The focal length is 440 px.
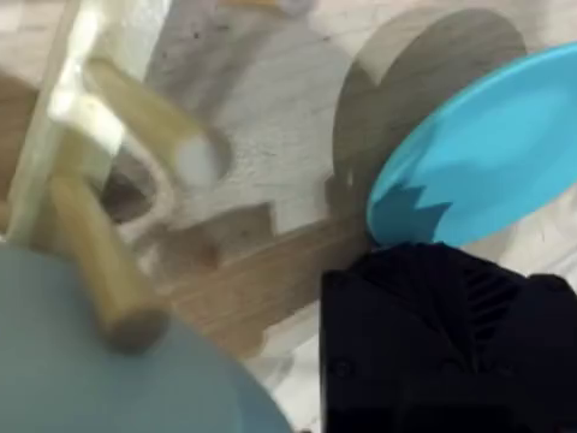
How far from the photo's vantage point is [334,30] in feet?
0.449

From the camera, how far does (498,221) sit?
0.199 meters

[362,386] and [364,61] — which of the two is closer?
[362,386]

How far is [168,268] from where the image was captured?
0.461 ft

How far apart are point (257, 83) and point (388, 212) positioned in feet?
0.272

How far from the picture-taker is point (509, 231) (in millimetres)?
263

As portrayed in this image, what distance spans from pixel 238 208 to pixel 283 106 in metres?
0.036

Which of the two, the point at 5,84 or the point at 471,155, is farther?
the point at 471,155

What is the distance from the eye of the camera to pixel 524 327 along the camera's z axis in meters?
0.136

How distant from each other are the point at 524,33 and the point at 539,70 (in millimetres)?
52

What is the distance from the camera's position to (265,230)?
15.6 centimetres

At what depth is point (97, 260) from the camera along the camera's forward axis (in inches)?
2.60

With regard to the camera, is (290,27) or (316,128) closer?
(290,27)

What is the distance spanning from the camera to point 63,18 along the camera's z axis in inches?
3.79

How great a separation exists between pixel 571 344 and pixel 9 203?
0.158 meters

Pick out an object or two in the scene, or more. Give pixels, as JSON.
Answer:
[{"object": "rack", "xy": [85, 179]}]

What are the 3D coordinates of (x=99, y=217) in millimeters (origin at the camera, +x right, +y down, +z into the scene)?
(-33, 0, 79)

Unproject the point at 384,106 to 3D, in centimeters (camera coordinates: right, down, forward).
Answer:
(3.6, -4.1, 16.2)
